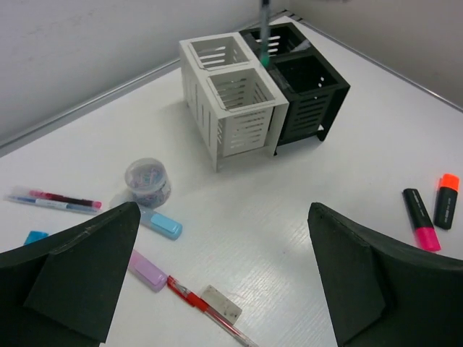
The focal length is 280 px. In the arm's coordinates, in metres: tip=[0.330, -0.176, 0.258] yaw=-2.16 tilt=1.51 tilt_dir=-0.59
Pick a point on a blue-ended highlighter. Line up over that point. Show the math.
Blue-ended highlighter: at (161, 224)
Where the gripper would land: (220, 306)
Gap right in the image ~ -0.086 m
Gap up in the image ~ 0.106 m
Image right, in the arm's axes = (cos(yaw), sin(yaw)) = (cos(-2.16), sin(-2.16)) = (-0.556, -0.831)
Image up, in the arm's axes = (-sin(yaw), cos(yaw)) = (0.831, -0.556)
Move = gap right * image right + gap up * image up = -0.086 * (-0.556, -0.831) + 0.106 * (0.831, -0.556) = (0.136, 0.013) m
New position = tip + move = (0.330, -0.176) + (0.136, 0.013) = (0.466, -0.163) m
Length of the move = sqrt(0.136**2 + 0.013**2) = 0.137 m
Lined up already (within 0.02 m)? 0.137 >= 0.02, so no
